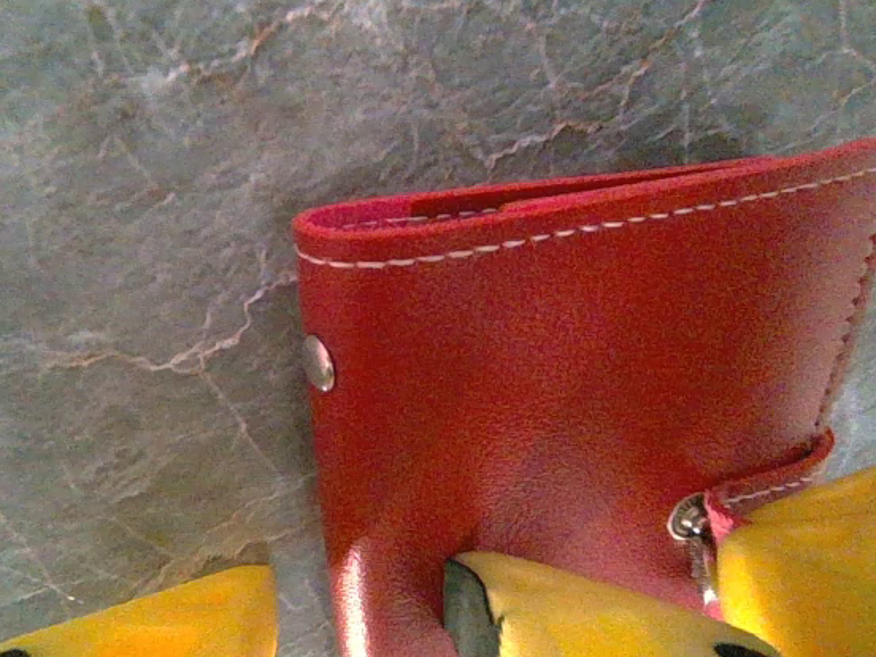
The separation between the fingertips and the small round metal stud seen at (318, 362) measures 1.6 in.
